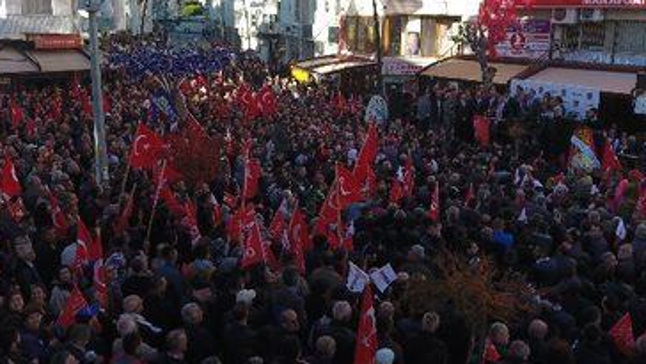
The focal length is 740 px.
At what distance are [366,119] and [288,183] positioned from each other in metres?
8.72

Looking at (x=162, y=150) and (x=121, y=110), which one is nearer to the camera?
(x=162, y=150)

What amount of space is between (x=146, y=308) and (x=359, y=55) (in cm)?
2882

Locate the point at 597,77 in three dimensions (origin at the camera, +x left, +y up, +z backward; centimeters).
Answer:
(-827, 316, -2227)

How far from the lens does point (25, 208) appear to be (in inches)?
441

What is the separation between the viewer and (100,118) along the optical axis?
43.5ft

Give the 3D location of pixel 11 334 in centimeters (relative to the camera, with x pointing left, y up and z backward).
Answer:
(261, -128, -621)

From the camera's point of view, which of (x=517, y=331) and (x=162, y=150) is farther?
(x=162, y=150)

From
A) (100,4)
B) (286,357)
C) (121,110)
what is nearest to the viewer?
(286,357)

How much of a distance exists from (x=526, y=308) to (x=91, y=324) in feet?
14.0

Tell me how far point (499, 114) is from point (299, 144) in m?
7.36

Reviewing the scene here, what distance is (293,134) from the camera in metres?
16.9

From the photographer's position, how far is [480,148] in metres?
18.3

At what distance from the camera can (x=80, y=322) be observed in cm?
686

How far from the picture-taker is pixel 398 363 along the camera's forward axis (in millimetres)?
6533

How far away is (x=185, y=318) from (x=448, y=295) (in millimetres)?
2661

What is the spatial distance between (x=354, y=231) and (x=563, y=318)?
157 inches

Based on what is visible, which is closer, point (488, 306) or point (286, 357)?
point (286, 357)

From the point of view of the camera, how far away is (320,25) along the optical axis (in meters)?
42.6

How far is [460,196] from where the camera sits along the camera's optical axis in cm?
1289

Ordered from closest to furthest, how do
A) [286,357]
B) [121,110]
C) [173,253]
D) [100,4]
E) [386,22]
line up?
[286,357] < [173,253] < [100,4] < [121,110] < [386,22]

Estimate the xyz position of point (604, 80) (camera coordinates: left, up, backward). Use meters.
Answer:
(-8.27, 2.98, -21.71)

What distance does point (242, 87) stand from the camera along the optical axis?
21649 millimetres
